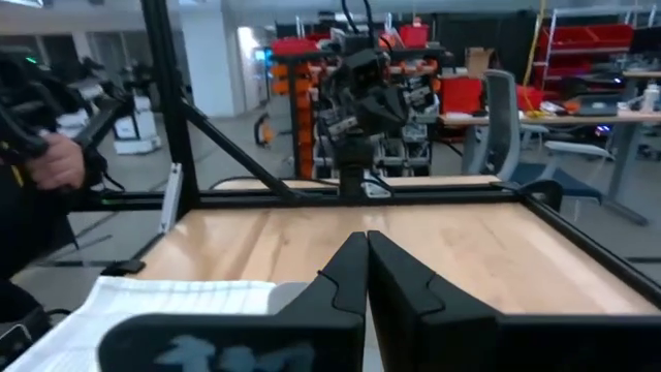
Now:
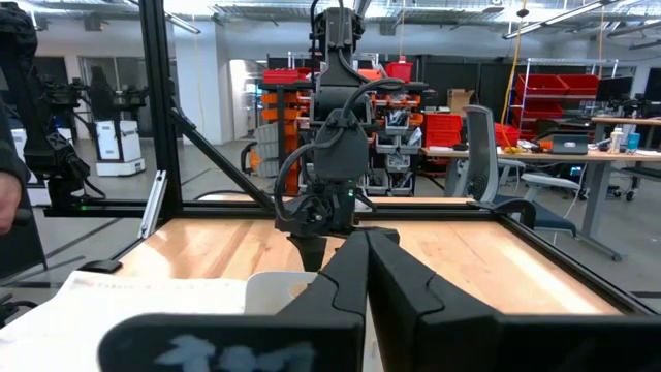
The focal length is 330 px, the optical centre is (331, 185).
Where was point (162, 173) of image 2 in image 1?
[177, 165]
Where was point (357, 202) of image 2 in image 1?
[375, 186]
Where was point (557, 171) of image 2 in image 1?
[582, 130]
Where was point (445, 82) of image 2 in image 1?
[463, 40]
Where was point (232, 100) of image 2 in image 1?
[242, 70]
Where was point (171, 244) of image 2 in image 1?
[191, 239]
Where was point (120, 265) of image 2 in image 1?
[143, 265]
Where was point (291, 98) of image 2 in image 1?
[302, 68]
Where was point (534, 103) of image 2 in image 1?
[560, 59]
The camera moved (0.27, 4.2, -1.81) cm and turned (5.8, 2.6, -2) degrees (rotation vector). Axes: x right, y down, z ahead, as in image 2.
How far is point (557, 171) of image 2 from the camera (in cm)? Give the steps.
In image 1: (582, 130)
Lens distortion: small
Without the rotation = (582, 130) rotated by (-5.8, -2.6, 2) degrees = (558, 173)
Disparity in y = 173 - 171 = 2 px, too small to triangulate
Estimated depth ≈ 298.2 cm
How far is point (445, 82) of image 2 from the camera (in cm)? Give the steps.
In image 1: (463, 40)
Lens distortion: small
Without the rotation = (463, 40) rotated by (-5.8, -2.6, 2) degrees = (446, 84)
Disparity in y = 84 - 82 = 2 px, too small to triangulate
Estimated depth ≈ 385.0 cm
